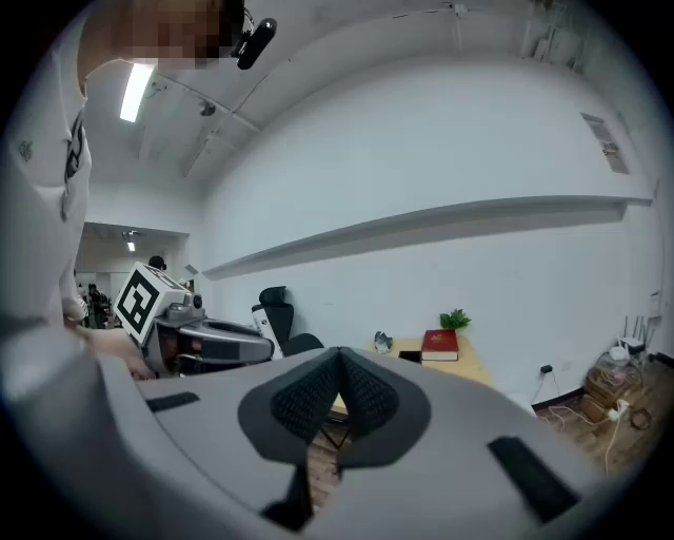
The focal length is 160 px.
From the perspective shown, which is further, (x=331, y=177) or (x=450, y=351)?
(x=331, y=177)

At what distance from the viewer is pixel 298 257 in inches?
54.48

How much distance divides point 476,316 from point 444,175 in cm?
86.0

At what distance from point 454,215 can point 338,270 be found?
0.881 m

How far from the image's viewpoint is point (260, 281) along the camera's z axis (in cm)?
163.8

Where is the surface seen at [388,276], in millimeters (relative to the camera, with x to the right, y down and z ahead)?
(328, 52, 1033)

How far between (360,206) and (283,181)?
837mm

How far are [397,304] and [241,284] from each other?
5.955 ft

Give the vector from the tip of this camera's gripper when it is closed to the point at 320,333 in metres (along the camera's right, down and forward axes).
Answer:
(-0.145, 0.489, 1.164)

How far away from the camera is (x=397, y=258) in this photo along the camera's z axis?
100.7 centimetres

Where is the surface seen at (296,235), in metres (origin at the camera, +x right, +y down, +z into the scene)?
(-0.330, -0.259, 1.199)

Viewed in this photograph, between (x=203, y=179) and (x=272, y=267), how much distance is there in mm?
2698

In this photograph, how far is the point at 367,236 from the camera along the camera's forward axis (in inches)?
43.38

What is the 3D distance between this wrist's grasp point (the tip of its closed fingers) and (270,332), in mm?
106

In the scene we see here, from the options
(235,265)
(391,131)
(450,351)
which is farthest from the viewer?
(235,265)

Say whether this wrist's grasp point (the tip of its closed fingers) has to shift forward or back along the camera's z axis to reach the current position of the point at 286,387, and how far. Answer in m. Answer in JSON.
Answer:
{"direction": "back", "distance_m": 0.053}

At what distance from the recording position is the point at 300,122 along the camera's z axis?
1.279m

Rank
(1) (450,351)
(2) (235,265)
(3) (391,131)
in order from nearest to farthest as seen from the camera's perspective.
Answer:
1. (1) (450,351)
2. (3) (391,131)
3. (2) (235,265)

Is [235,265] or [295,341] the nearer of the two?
[295,341]

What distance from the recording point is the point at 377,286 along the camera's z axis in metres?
1.063

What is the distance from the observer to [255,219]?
1478 mm

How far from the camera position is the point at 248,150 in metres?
1.715

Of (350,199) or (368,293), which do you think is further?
(368,293)

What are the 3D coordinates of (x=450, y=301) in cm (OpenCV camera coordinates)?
(68.4, 19.7, 85.1)

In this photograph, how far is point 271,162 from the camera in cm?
143.1

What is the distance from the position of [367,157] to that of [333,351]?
1205 mm

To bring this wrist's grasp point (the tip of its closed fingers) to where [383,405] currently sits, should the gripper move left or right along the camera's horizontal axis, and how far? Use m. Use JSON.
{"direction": "right", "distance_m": 0.026}
